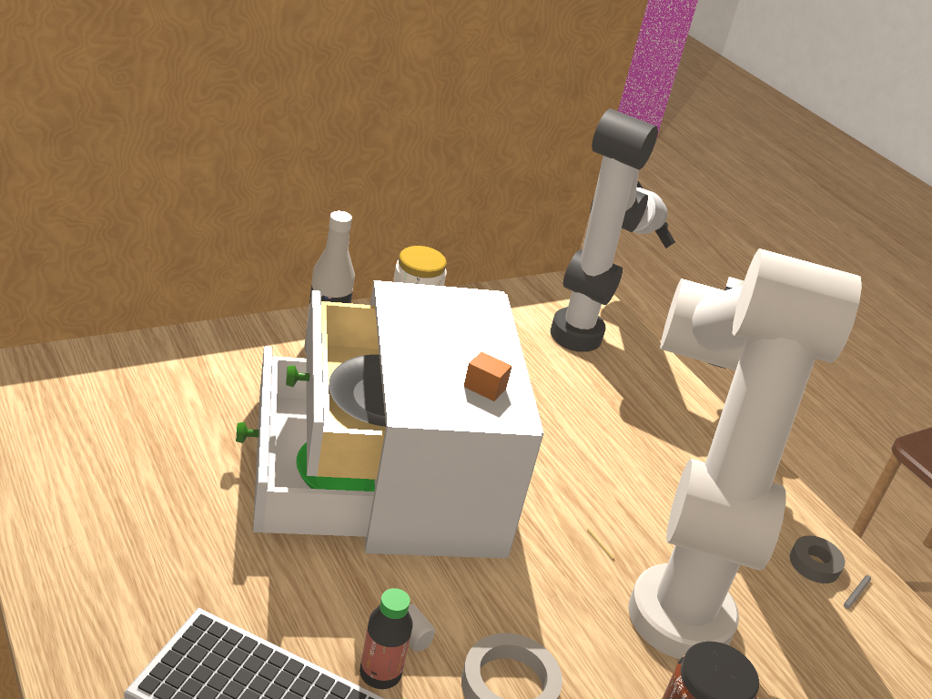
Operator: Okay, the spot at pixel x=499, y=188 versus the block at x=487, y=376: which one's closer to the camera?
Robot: the block at x=487, y=376
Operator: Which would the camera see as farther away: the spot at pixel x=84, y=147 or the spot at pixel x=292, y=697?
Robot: the spot at pixel x=84, y=147
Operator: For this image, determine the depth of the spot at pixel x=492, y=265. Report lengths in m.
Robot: ~2.0 m
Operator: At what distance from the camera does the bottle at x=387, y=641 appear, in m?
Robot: ~1.2 m
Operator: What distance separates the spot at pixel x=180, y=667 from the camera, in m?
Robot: ~1.2 m
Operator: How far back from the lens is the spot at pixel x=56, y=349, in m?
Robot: ~1.6 m
